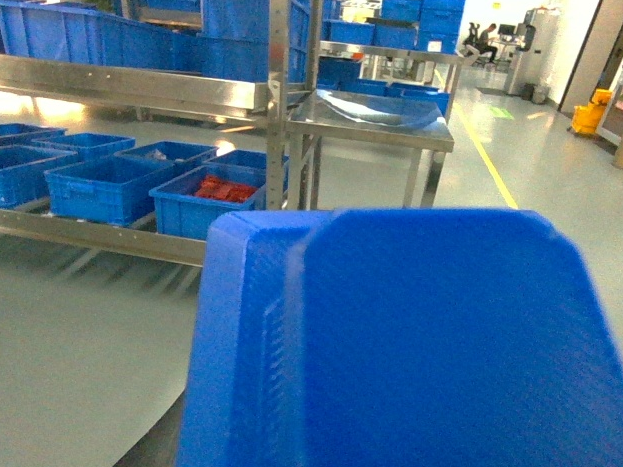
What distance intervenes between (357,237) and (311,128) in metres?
1.31

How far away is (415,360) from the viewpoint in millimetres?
61

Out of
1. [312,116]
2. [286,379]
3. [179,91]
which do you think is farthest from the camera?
[312,116]

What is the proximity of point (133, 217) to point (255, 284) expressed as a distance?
65.59 inches

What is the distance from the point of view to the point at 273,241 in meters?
0.08

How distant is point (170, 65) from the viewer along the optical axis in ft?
5.53

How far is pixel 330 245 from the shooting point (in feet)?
0.20

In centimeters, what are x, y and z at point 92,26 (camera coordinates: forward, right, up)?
(121.8, -64.7, 61.4)

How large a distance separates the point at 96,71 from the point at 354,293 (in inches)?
54.68

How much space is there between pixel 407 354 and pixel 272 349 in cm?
2.1

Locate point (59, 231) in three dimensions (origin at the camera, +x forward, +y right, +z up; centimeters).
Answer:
(152.2, -94.2, 0.7)

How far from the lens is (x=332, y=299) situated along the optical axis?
2.36 inches

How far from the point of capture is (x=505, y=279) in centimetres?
6.5

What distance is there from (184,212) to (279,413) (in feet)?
4.78

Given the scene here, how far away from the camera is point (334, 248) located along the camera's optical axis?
0.203 feet

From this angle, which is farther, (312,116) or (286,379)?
(312,116)

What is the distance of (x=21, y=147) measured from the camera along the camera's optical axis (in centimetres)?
186.8

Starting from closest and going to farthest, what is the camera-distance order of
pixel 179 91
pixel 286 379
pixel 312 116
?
pixel 286 379
pixel 179 91
pixel 312 116

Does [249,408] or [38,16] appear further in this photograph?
[38,16]

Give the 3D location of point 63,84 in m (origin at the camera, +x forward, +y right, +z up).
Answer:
(1.231, -0.743, 0.447)

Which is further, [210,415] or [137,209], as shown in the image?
[137,209]

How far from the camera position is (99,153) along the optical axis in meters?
2.06
